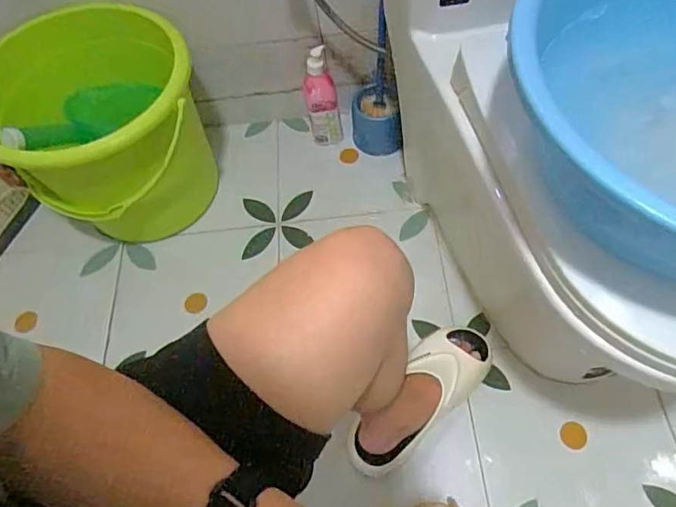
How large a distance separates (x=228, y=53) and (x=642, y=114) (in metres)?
0.806

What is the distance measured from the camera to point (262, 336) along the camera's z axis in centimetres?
39.9

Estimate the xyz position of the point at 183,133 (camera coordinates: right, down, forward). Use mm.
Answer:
(-236, -186, 825)

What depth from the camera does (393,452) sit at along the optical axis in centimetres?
74.7

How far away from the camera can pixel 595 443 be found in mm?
748

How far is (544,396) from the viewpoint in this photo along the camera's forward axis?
2.598ft

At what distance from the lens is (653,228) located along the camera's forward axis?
1.277ft

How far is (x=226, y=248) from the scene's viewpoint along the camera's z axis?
41.01 inches

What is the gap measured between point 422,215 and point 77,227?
64.9 centimetres

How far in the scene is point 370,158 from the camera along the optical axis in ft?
3.502

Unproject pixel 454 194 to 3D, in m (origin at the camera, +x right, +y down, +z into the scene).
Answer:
(0.230, -0.116, 0.991)

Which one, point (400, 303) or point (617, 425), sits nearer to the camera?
point (400, 303)

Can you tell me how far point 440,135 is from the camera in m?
0.954

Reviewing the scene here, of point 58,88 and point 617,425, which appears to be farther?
point 58,88

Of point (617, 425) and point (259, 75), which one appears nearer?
point (617, 425)

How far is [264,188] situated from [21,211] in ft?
1.426

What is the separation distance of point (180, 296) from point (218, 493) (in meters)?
0.757

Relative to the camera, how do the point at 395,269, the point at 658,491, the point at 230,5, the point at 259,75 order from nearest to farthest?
the point at 395,269 < the point at 658,491 < the point at 230,5 < the point at 259,75

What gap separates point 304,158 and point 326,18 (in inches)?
11.27

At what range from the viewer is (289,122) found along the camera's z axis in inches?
44.27

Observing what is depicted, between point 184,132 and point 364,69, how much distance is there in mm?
371

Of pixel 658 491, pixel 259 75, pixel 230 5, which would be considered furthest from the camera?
pixel 259 75

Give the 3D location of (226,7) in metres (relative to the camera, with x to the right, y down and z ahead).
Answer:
(-0.197, -0.446, 0.953)
